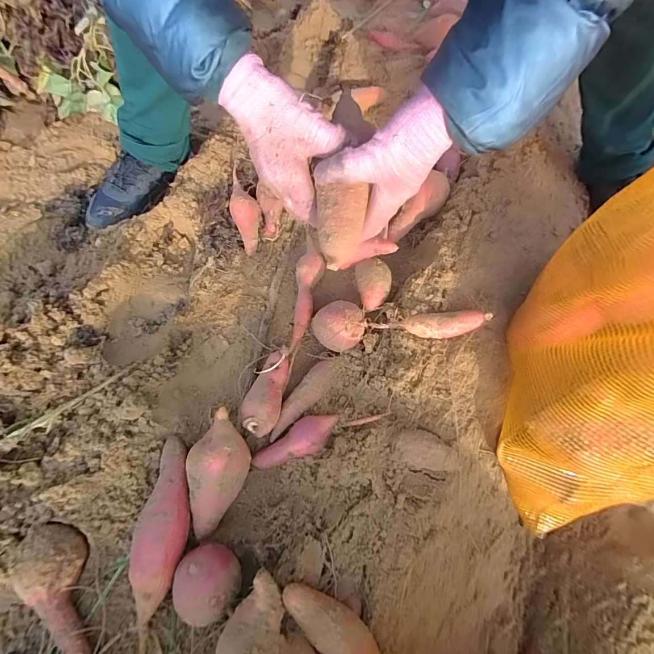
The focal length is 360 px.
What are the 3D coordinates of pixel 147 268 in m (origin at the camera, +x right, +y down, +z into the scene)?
(-0.275, -0.090, 0.546)

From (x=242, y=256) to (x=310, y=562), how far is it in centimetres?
40.8

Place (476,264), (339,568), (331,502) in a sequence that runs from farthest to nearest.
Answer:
(476,264), (331,502), (339,568)

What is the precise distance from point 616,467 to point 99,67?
932 millimetres

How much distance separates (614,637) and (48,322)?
740 millimetres

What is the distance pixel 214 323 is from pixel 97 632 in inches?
13.92

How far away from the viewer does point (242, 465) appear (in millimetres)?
401

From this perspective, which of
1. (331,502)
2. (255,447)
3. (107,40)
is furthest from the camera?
(107,40)

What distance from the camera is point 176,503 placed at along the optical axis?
377 mm

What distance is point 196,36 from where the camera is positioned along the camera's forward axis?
26.2cm

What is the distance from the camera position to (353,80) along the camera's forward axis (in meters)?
0.713

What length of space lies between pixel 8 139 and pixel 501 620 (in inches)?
40.73

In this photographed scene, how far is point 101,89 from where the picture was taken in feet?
2.118

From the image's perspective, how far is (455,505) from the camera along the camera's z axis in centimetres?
40.3

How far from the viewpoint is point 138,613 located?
357 millimetres

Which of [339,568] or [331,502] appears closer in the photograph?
[339,568]

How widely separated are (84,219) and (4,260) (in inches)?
5.11

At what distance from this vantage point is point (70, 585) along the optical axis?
14.15 inches

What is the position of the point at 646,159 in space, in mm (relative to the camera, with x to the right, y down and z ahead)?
(529, -277, 590)

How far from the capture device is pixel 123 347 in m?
0.489

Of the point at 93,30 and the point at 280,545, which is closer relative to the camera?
the point at 280,545

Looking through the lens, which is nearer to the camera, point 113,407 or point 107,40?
point 113,407

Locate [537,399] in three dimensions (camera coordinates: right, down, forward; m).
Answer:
(0.225, 0.078, 0.381)
